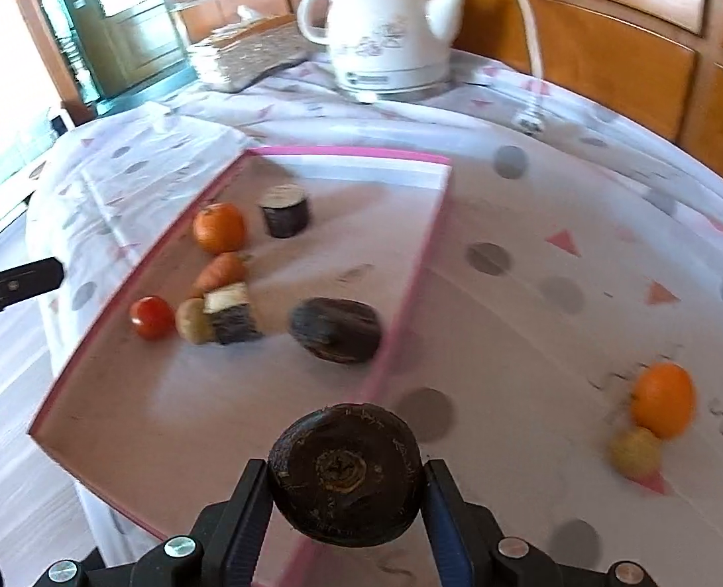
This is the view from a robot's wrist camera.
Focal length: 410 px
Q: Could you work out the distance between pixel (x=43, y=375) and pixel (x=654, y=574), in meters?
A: 1.377 meters.
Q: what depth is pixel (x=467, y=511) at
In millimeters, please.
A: 83 millimeters.
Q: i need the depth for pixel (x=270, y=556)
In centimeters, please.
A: 15.3 centimeters.
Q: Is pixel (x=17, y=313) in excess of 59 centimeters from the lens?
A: Yes.
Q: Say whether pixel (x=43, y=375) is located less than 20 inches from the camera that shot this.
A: No.
